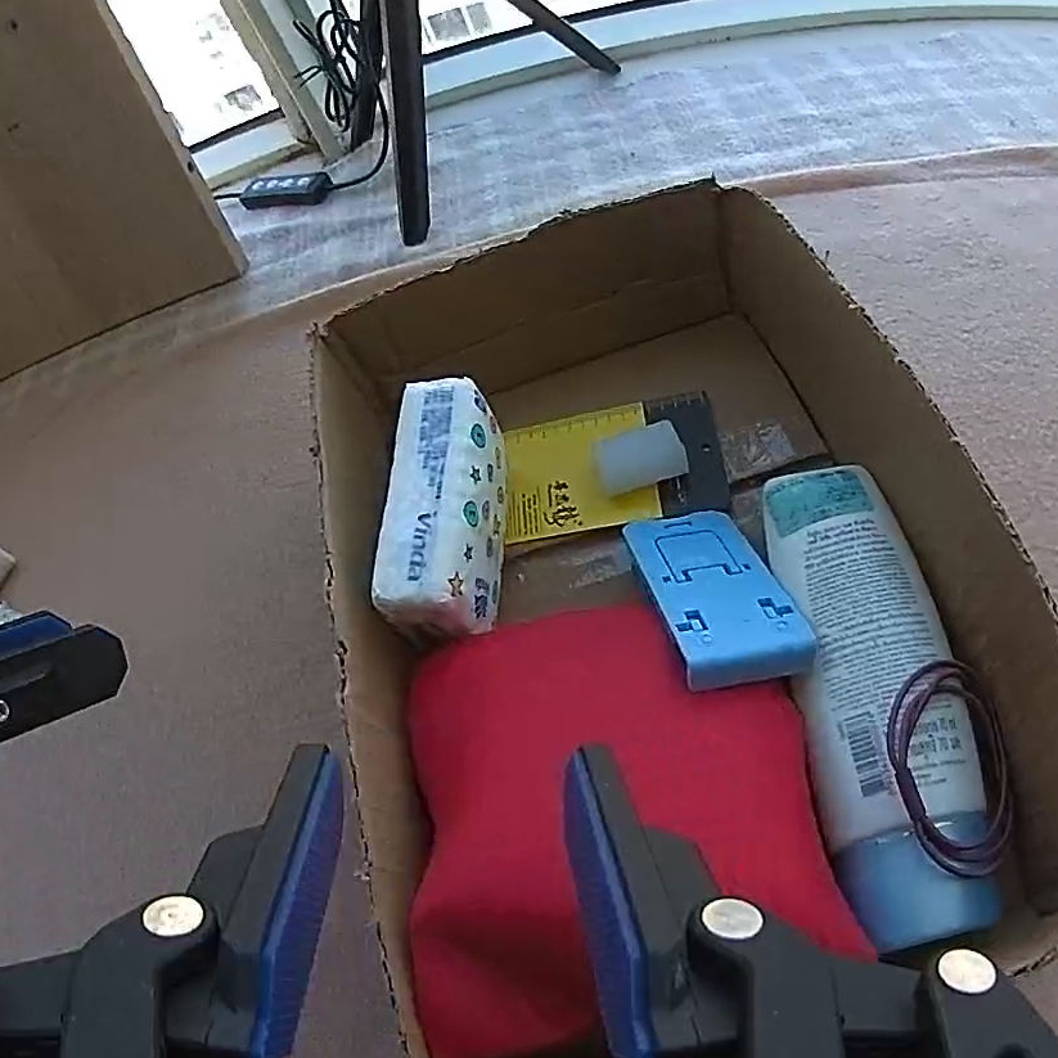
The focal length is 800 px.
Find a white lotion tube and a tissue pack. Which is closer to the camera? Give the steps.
White lotion tube: pixel (870, 647), depth ~ 18.8 cm
Tissue pack: pixel (439, 508), depth ~ 22.6 cm
Comparison: 18.8 < 22.6
Answer: white lotion tube
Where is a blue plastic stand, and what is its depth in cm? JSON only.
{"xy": [717, 602], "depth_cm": 21.1}
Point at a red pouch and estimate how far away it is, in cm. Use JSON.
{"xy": [511, 807], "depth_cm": 17.8}
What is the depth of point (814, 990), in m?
0.064
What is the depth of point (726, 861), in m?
0.157
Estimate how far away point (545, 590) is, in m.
0.265
